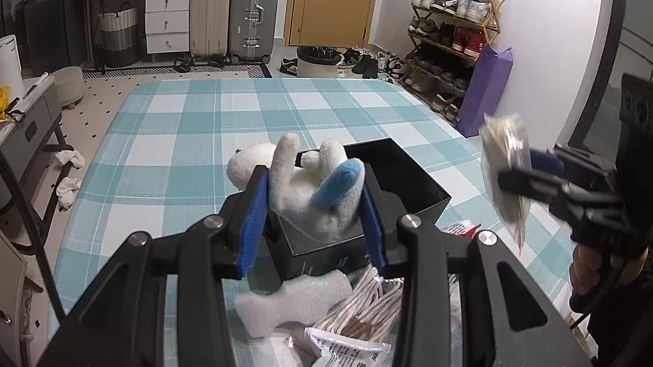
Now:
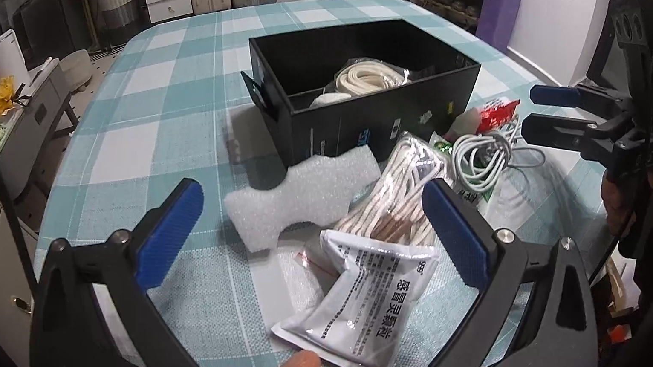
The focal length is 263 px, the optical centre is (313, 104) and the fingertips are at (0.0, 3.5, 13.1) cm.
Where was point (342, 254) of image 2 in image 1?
[319, 345]
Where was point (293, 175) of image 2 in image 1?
[288, 291]
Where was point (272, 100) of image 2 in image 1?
[272, 226]
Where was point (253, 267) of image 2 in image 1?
[251, 345]
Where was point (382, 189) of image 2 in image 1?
[352, 301]
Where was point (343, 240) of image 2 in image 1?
[321, 336]
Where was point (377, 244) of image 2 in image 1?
[345, 340]
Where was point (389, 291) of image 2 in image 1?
out of view
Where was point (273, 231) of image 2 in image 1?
[270, 326]
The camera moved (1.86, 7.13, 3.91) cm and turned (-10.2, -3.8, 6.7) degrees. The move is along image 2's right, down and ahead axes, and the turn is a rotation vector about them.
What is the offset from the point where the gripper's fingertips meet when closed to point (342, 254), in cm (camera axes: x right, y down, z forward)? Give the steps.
Same point in image 1: (319, 345)
Lens distortion: too large to triangulate
Depth ≈ 12.1 cm
Right of the camera ≈ 1.5 cm
Down from the camera ≈ 7.9 cm
From the fingertips = (right, down, depth) − fingertips = (1.5, 7.9, 12.1) − (0.0, 3.5, 13.1) = (1.5, 4.4, -1.0) cm
Between the fingers? no
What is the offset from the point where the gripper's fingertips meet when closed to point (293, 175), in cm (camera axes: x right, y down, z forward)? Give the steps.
Same point in image 1: (288, 291)
Lens distortion: too large to triangulate
Depth ≈ 14.2 cm
Right of the camera ≈ -1.1 cm
Down from the camera ≈ 4.0 cm
From the fingertips = (right, down, depth) − fingertips = (-1.1, 4.0, 14.2) − (0.0, 3.5, 13.1) = (-1.1, 0.5, 1.1) cm
Between the fingers? maybe
